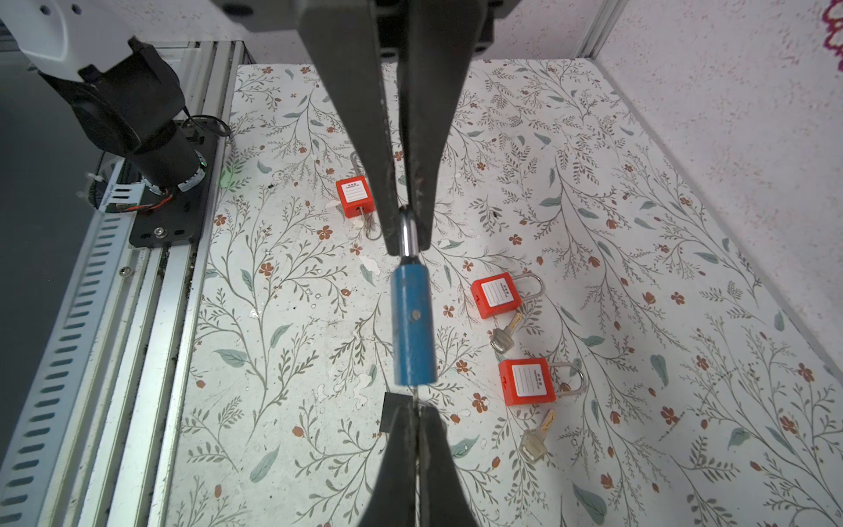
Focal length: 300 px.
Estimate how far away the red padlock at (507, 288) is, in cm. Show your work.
Physical span ≈ 4.1 cm
Edges: (503, 273), (514, 309)
Span in pixels = sqrt((514 - 503)^2 + (309 - 273)^2) = 38 px
Depth = focal length * physical span / span in pixels = 300 * 4.1 / 38 = 32.4 cm
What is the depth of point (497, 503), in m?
0.26
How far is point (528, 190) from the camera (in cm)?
43.8
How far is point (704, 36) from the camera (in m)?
0.47
